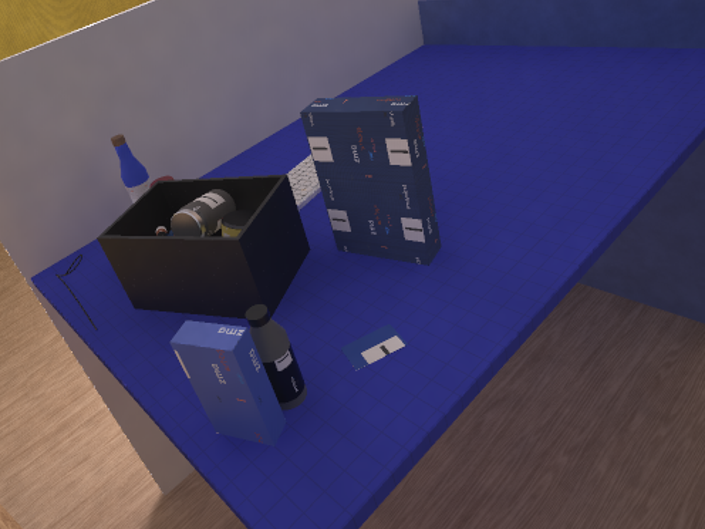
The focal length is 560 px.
Along the viewing direction, how far away is the bottle seen at (x=276, y=357) in millimetres? 730 mm
Along the viewing direction, how far away is the jar seen at (x=202, y=215) in millimetres? 937 mm
Along the viewing direction, how far away is the surface at (x=479, y=526) in millimetres? 1518 mm
Along the viewing direction, how far away is the box seen at (x=229, y=380) in millimetres? 680 mm
Along the viewing direction, how far away is the surface at (x=132, y=208) in millimetres? 1019 mm
